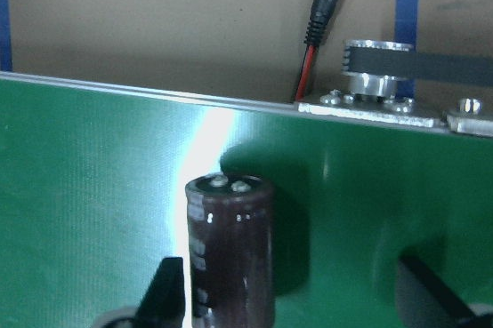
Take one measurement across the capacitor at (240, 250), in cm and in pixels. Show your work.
True size ≈ 2.8 cm
Endpoints: (188, 251), (271, 250)
Size in the image = √((271 - 188)² + (251 - 250)²) = 83 px
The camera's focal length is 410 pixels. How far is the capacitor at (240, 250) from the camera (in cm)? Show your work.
Distance from the camera = focal length × true size / size in the image = 410 × 2.8 / 83 = 13.8 cm
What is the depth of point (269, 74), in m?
0.218
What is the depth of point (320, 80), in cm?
21.1
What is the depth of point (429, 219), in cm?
14.0
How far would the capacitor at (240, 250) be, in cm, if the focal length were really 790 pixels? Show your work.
Distance from the camera = focal length × true size / size in the image = 790 × 2.8 / 83 = 26.7 cm
